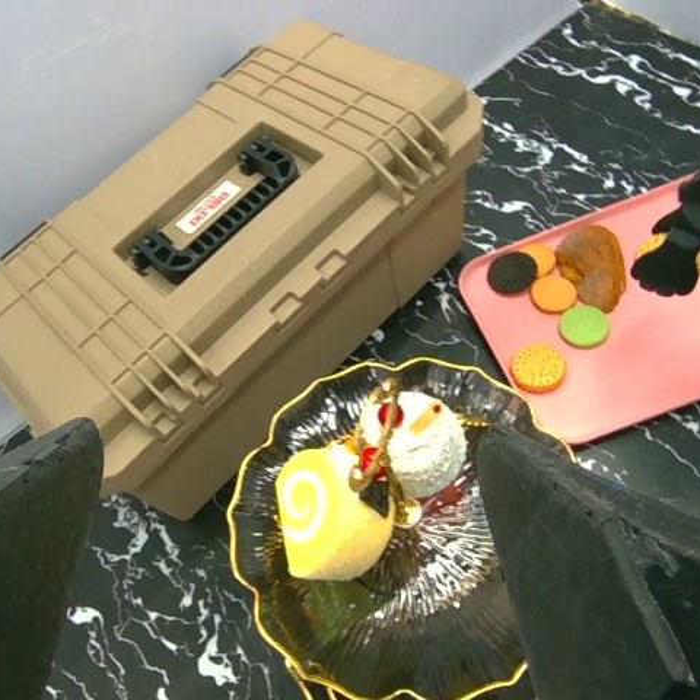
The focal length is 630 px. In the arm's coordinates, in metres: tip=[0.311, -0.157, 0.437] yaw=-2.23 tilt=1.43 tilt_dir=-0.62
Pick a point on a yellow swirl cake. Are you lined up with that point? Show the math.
Yellow swirl cake: at (337, 535)
Going straight down, the gripper lands at: (381, 589)
Offset right in the image ≈ -0.013 m
Offset up in the image ≈ 0.015 m
Image right, in the arm's axes = (cos(yaw), sin(yaw)) = (cos(-2.23), sin(-2.23)) = (-0.612, -0.790)
Image up, in the arm's axes = (-sin(yaw), cos(yaw)) = (0.790, -0.612)
Move = offset right * image right + offset up * image up = -0.013 * (-0.612, -0.790) + 0.015 * (0.790, -0.612) = (0.020, 0.001) m
Goal = tip + move = (0.311, -0.157) + (0.020, 0.001) = (0.331, -0.156) m
Length of the move = sqrt(0.020^2 + 0.001^2) = 0.02002 m
Lined up (within 0.02 m)? 0.02002 >= 0.02, so no
